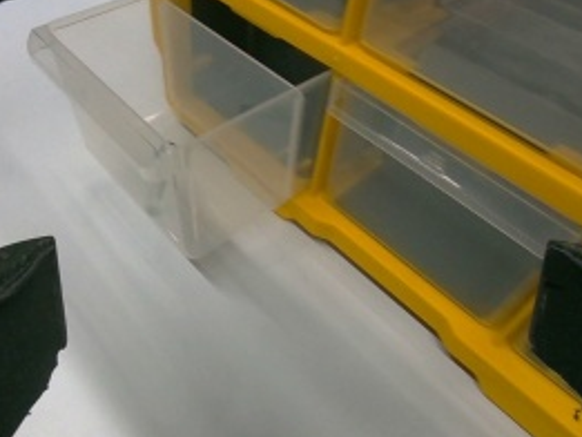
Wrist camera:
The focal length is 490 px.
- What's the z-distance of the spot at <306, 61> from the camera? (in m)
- 0.238 m.
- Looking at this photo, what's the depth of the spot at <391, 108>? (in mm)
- 209 mm.
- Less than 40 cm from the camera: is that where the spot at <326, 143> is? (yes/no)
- Yes.
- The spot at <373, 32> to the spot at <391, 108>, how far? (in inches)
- 1.2 in.
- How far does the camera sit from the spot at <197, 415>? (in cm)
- 21.9 cm.
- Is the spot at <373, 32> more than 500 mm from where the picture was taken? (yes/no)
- No.
